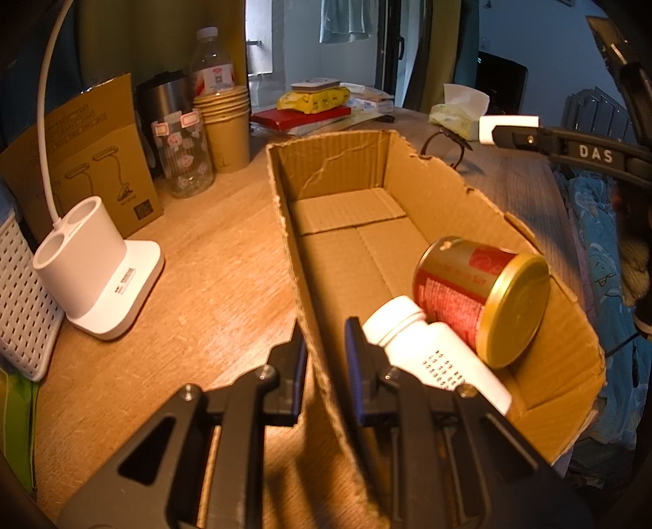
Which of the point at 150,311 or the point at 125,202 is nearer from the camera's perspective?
the point at 150,311

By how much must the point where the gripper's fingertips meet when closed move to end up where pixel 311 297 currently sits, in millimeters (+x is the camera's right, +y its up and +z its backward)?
(-8, 12, -35)

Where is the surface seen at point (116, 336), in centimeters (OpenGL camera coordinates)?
(-15.5, -5.5, -13.3)

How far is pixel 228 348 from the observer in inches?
5.56

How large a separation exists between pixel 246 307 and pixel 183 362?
0.059 metres

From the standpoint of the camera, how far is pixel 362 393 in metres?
0.072

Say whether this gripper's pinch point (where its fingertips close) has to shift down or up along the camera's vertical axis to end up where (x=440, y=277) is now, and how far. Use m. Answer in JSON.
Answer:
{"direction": "up", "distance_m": 0.027}

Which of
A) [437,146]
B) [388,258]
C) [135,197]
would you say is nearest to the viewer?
[388,258]

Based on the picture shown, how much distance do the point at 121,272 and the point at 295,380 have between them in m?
0.194

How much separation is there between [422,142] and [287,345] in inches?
17.27

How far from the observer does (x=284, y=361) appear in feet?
0.278

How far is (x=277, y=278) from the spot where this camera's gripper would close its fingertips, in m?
0.066

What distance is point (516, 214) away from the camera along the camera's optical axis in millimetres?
247

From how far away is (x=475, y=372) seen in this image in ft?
0.275

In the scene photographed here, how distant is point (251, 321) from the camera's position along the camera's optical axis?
156mm

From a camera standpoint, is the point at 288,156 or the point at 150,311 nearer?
the point at 150,311

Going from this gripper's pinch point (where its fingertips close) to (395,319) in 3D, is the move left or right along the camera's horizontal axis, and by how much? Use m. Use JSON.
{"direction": "right", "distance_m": 0.032}

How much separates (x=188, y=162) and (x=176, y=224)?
74mm

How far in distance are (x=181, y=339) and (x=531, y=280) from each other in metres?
0.201

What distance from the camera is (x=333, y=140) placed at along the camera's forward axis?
21.0 centimetres

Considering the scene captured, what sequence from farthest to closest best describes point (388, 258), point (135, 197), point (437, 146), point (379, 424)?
point (437, 146) → point (135, 197) → point (388, 258) → point (379, 424)

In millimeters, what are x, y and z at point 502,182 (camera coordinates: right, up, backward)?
(282, 126, -305)

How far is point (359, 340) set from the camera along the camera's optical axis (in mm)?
99

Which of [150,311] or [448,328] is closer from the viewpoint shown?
[448,328]

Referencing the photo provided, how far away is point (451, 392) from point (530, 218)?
0.307 m

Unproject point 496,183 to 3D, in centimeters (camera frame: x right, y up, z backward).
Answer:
(26.1, 12.0, -29.9)

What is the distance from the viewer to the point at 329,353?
0.138 metres
